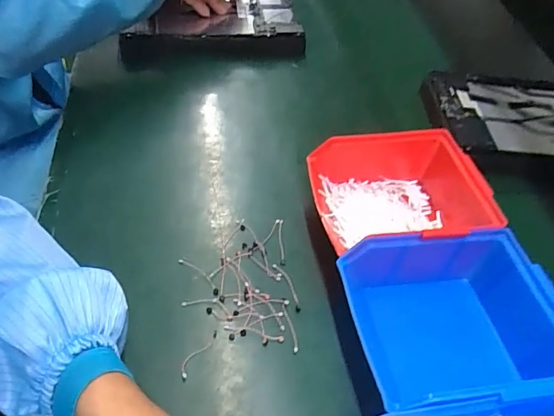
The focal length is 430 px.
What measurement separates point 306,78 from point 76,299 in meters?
0.431

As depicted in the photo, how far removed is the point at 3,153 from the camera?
601 millimetres

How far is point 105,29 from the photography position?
1.545 ft

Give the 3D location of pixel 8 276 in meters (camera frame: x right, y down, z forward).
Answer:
(-0.167, 0.043, 0.251)

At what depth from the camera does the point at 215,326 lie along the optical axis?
33.7 cm

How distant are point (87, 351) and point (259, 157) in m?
0.301

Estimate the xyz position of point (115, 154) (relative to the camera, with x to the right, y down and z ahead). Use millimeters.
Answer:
(-177, -58, 460)

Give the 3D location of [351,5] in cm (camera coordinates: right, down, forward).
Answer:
(10.9, -30.5, 69.8)

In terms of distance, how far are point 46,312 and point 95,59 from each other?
42.8cm

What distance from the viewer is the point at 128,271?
352 mm

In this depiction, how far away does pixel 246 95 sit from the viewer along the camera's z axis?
1.751 feet

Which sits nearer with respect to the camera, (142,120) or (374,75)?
(142,120)

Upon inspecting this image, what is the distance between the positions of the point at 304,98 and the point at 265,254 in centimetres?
24.2

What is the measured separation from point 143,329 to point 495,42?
75.3cm

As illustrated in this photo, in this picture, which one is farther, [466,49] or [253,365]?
[466,49]

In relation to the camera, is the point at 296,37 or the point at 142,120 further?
the point at 296,37

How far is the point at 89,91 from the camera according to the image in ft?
1.747

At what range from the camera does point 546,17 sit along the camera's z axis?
803 millimetres

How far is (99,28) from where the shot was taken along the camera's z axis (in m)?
0.470

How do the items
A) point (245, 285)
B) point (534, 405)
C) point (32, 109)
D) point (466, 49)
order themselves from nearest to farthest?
point (534, 405) < point (245, 285) < point (32, 109) < point (466, 49)

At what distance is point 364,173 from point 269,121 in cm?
13.5

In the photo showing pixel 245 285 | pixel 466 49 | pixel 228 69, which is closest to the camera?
pixel 245 285

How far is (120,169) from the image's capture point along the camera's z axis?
44.4 cm
